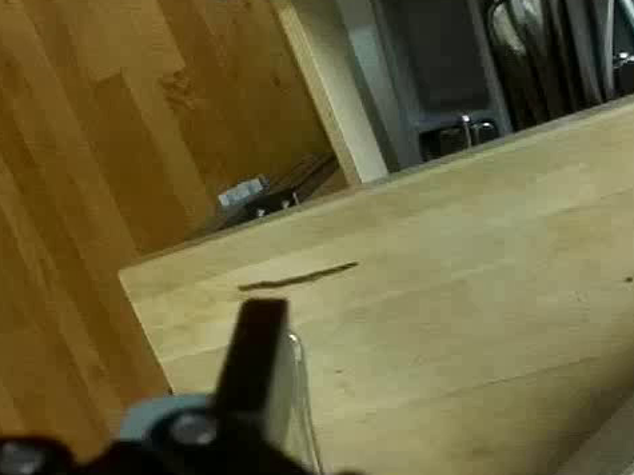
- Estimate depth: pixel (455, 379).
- 62.0 centimeters
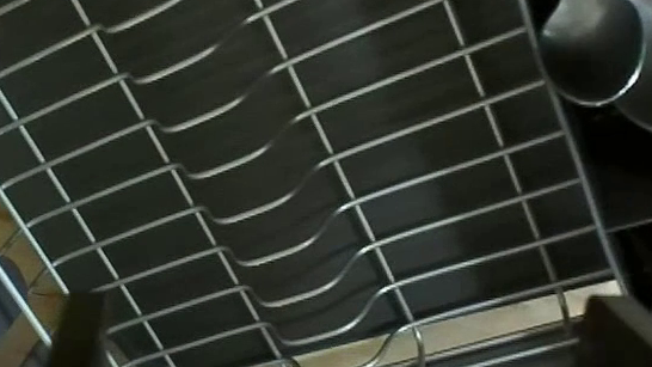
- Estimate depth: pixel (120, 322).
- 56.9 centimeters
